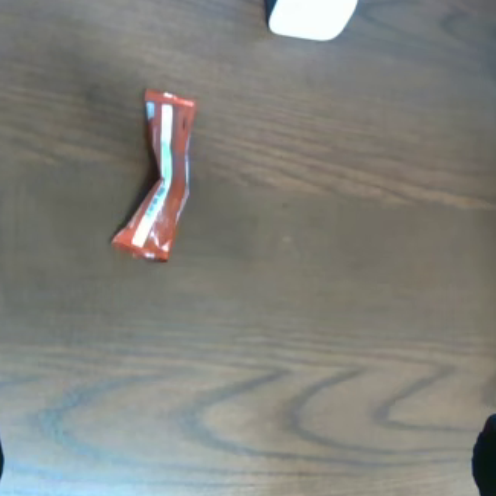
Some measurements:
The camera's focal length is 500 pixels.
In the left-right direction, how far is the orange packet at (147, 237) from the fingers in mm? A rough figure will do. Positive means right.
=> -79
How far ahead, along the approach direction, is the orange packet from the gripper fingers in mm? A rough figure will do.
=> 327
